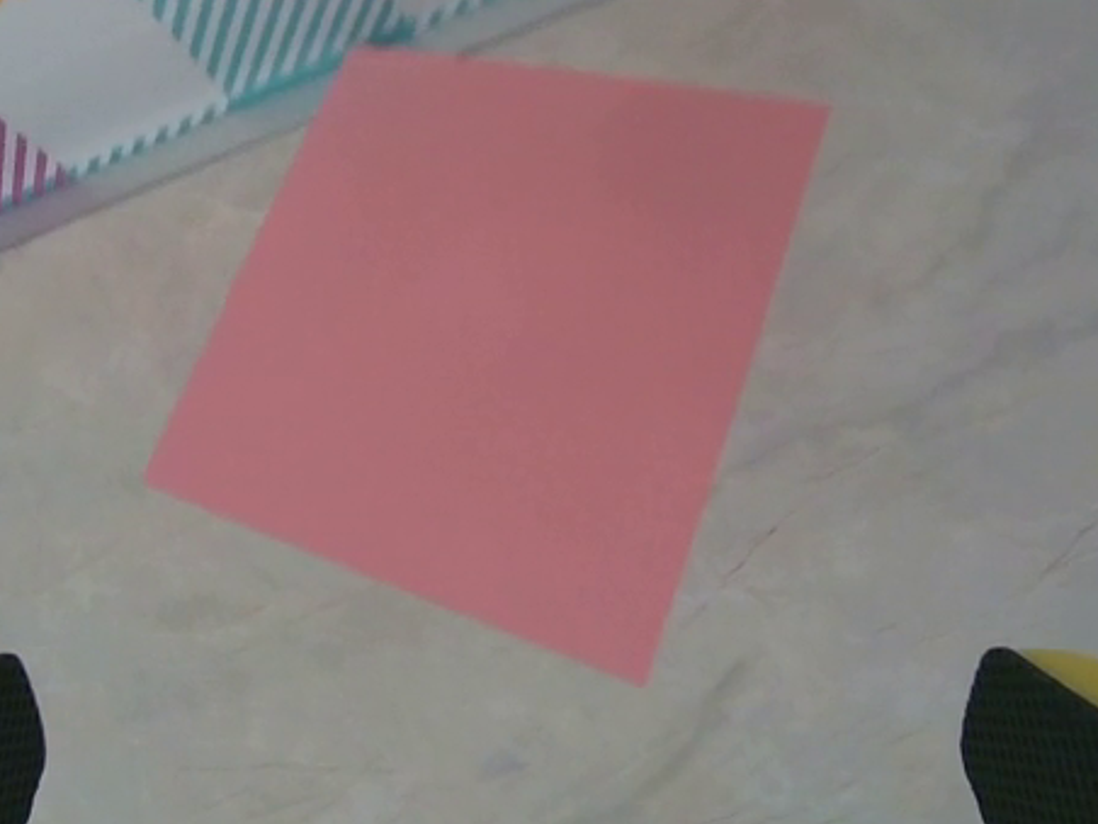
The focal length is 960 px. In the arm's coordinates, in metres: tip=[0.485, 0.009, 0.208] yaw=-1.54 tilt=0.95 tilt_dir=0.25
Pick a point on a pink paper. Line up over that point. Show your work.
Pink paper: pixel (467, 380)
Where the gripper would land: (706, 769)
Gap right in the image: about -0.065 m
Gap up in the image: about 0.121 m
Image right, in the arm's axes = (cos(yaw), sin(yaw)) = (cos(-1.54), sin(-1.54)) = (0.031, -1.000)
Image up, in the arm's axes = (-sin(yaw), cos(yaw)) = (1.000, 0.031)
Move = gap right * image right + gap up * image up = -0.065 * (0.031, -1.000) + 0.121 * (1.000, 0.031) = (0.119, 0.069) m
Goal = tip + move = (0.485, 0.009) + (0.119, 0.069) = (0.604, 0.078) m
Distance to move = sqrt(0.119^2 + 0.069^2) = 0.138 m
Lined up already (within 0.02 m)? 0.138 >= 0.02, so no
